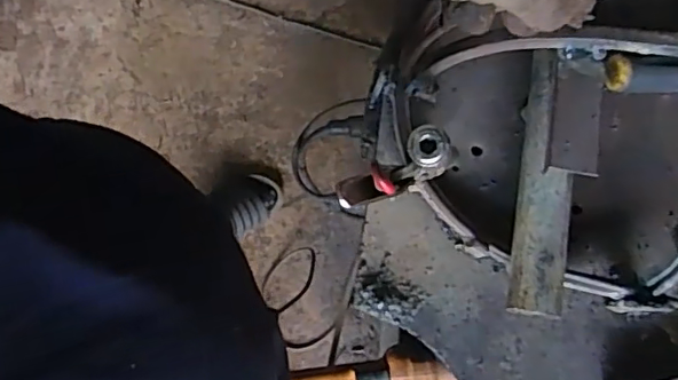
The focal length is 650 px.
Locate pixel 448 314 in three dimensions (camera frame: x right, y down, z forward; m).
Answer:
(0.071, 0.080, 0.419)

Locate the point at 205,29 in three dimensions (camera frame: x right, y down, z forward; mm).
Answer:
(-278, -335, 1348)

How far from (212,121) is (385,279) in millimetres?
950

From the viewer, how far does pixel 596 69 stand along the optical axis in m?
0.36

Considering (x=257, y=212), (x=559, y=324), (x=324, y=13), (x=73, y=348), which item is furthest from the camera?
(x=324, y=13)

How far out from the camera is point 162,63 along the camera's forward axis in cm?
133.7

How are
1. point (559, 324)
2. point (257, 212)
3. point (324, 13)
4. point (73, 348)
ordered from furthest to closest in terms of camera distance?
point (324, 13)
point (257, 212)
point (559, 324)
point (73, 348)

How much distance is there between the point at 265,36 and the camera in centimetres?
135.1

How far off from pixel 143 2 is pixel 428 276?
1132 mm

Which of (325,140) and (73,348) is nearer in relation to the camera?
(73,348)

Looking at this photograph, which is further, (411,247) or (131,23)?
(131,23)

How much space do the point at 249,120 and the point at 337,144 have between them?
7.27 inches

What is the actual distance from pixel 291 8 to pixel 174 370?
120.8 centimetres

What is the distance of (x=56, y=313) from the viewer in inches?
8.79

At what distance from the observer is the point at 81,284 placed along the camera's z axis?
0.23 metres

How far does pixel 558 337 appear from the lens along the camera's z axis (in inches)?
16.58

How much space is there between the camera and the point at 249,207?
1225 mm

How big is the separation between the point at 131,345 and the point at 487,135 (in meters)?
0.29

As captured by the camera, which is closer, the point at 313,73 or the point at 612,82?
the point at 612,82

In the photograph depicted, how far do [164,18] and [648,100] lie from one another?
1.10m

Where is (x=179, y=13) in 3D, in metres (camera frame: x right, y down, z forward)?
(-0.334, -0.370, 1.354)

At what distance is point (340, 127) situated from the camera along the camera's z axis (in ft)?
3.05

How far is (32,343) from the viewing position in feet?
0.70
